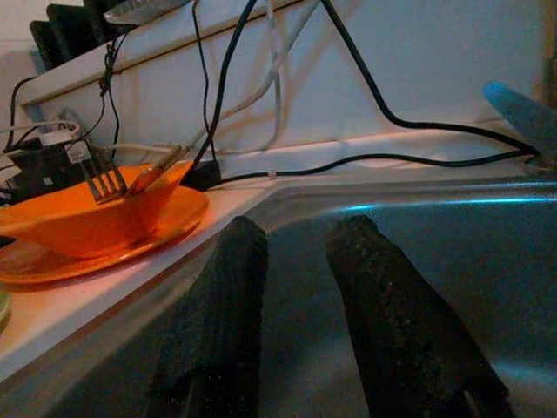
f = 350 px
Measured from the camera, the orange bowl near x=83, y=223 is 11.2 inches away.
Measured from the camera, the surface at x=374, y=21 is 13.5 inches away.
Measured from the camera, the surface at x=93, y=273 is 12.4 inches away.
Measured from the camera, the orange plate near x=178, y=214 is 14.9 inches away.
